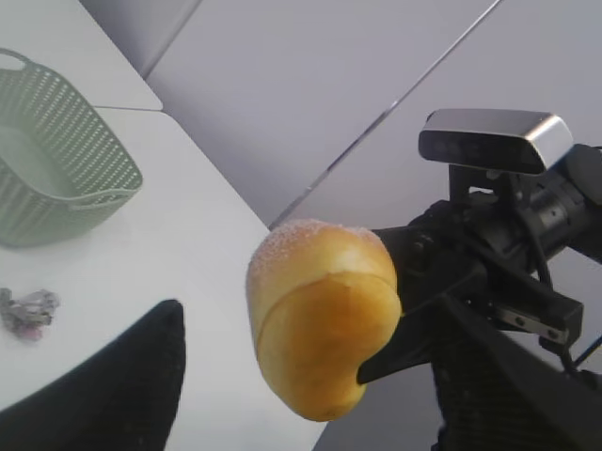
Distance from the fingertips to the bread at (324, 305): 2.3 cm.
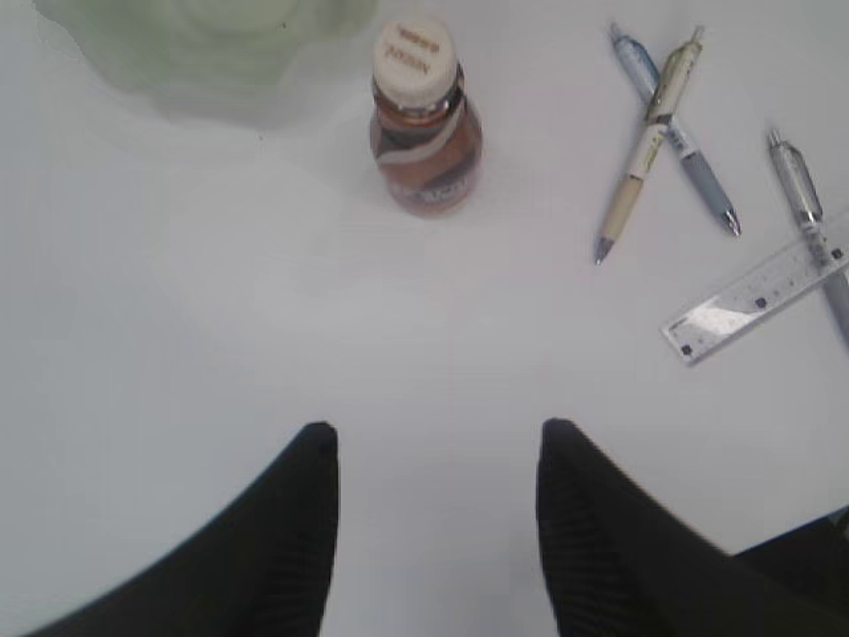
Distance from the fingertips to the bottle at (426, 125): 18.5 cm.
